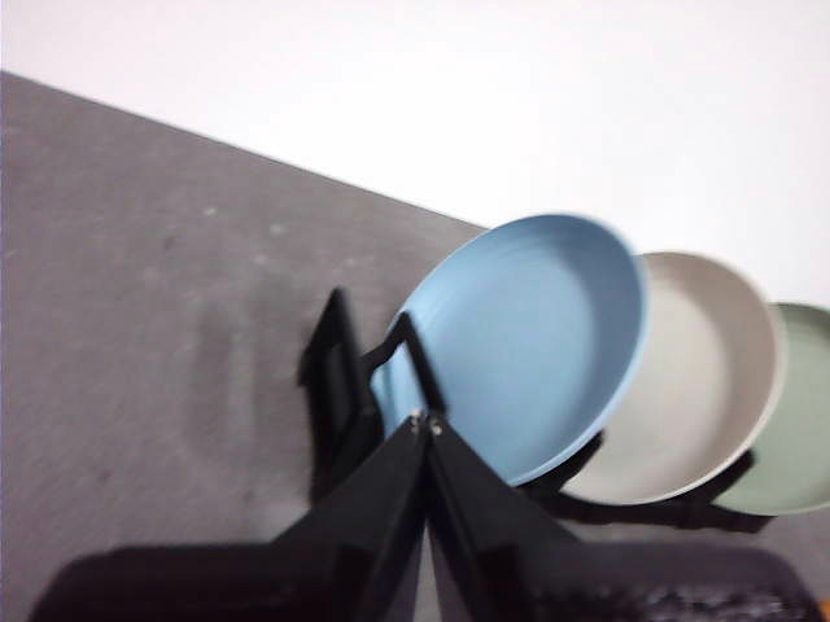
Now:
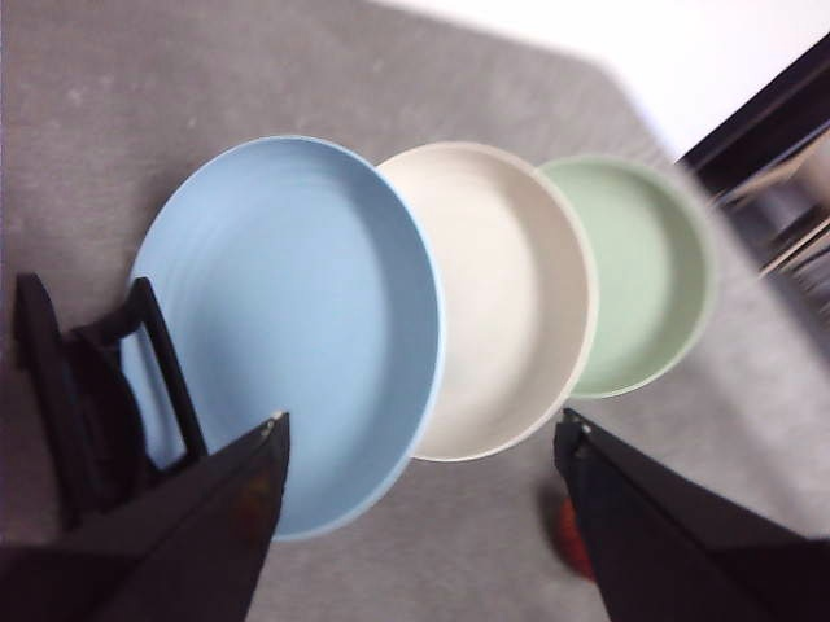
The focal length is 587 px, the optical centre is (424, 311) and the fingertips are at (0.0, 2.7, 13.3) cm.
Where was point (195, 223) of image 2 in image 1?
[441, 295]
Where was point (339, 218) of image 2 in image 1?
[558, 278]
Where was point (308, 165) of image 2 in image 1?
[541, 238]
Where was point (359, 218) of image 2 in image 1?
[576, 274]
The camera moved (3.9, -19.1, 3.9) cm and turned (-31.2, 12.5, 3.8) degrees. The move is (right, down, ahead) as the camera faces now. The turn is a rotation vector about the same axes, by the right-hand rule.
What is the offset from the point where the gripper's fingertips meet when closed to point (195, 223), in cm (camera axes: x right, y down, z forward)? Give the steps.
Match in image 1: (441, 295)
Lens distortion: small
With the camera's turn undone = (441, 295) rotated by (31.2, -12.5, -3.8) degrees = (285, -69)
Shift in y = -69 − 223 = -292 px
Pixels from centre = -69 − 311 = -380 px
Depth = (focal length × move down − pixels from centre × move ahead) ÷ shift = (587 × (-19.1) − (-380) × 3.9) ÷ (-292) = (-11211.7 − (-1482)) ÷ (-292) = -9729.7 ÷ (-292) = 33.3 cm
Right of the camera = (x − centre x) × depth ÷ focal length = (195 − 424) × 33.3 ÷ 587 = -13.0 cm
Down from the camera = (y − centre y) × depth ÷ focal length = (223 − 311) × 33.3 ÷ 587 = -5.0 cm
From the fingertips = (right, down, depth) − fingertips = (-13.0, -5.0, 33.3) − (0.0, 2.7, 13.3) = (-13.0, -7.7, 20.0) cm
Between the fingers? no
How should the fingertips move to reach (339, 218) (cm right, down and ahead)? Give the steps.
Match in image 1: (558, 278)
Lens distortion: small
With the camera's turn undone = (558, 278) rotated by (31.2, -12.5, -3.8) degrees = (423, -92)
Shift in y = -92 − 218 = -310 px
Pixels from centre = -92 − 311 = -403 px
Depth = (focal length × move down − pixels from centre × move ahead) ÷ shift = (587 × (-19.1) − (-403) × 3.9) ÷ (-310) = (-11211.7 − (-1571.7)) ÷ (-310) = -9640 ÷ (-310) = 31.1 cm
Right of the camera = (x − centre x) × depth ÷ focal length = (339 − 424) × 31.1 ÷ 587 = -4.5 cm
Down from the camera = (y − centre y) × depth ÷ focal length = (218 − 311) × 31.1 ÷ 587 = -4.9 cm
From the fingertips = (right, down, depth) − fingertips = (-4.5, -4.9, 31.1) − (0.0, 2.7, 13.3) = (-4.5, -7.6, 17.8) cm
Between the fingers? no
